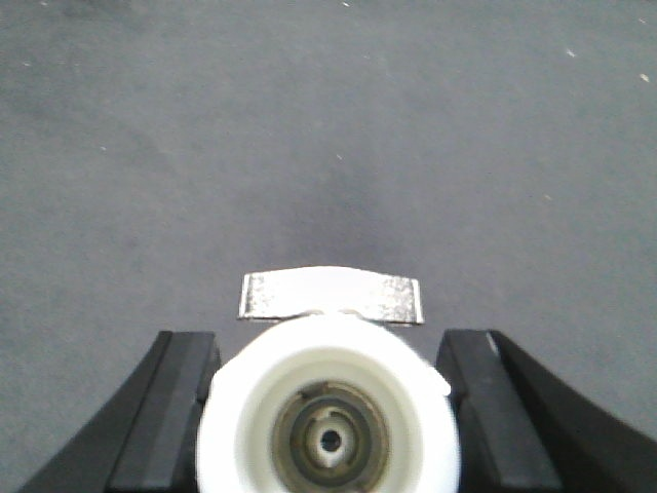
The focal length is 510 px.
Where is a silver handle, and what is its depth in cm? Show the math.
Location: (331, 296)
Opposite edges: (241, 291), (419, 296)
Span in the image = sqrt((419 - 241)^2 + (296 - 291)^2) = 178 px
Actual span ≈ 4.9 cm
Depth = focal length * actual span / span in the image = 510 * 4.9 / 178 = 14.0 cm
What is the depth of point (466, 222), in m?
0.547
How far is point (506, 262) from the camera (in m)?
0.520
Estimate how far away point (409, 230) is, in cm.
53.9
